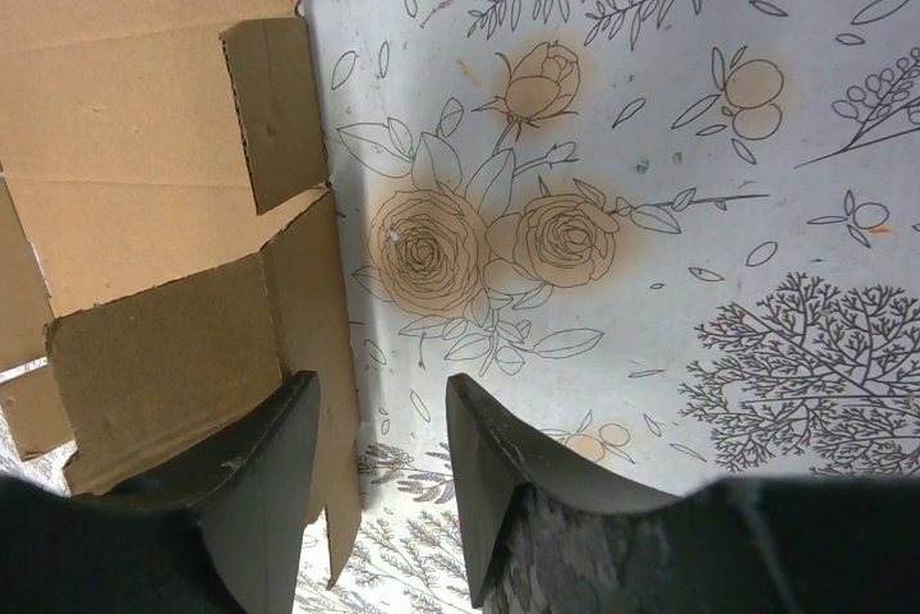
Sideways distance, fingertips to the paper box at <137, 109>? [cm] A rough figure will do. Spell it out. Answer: Left: nine centimetres.
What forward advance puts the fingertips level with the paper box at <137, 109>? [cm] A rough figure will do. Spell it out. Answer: Ten centimetres.
